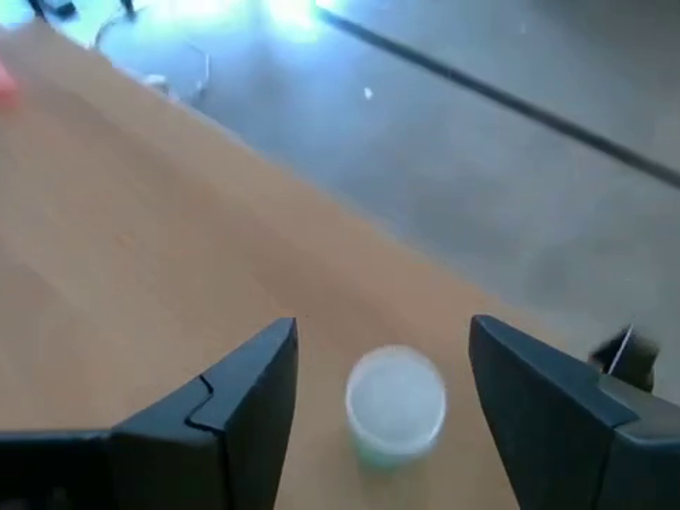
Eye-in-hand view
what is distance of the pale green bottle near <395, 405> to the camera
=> roughly 118 millimetres
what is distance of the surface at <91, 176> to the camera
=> roughly 237 millimetres
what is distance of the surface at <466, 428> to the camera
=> roughly 177 millimetres
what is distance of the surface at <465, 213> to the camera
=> roughly 1443 millimetres
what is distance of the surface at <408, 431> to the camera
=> roughly 115 millimetres
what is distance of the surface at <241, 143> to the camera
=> roughly 250 millimetres
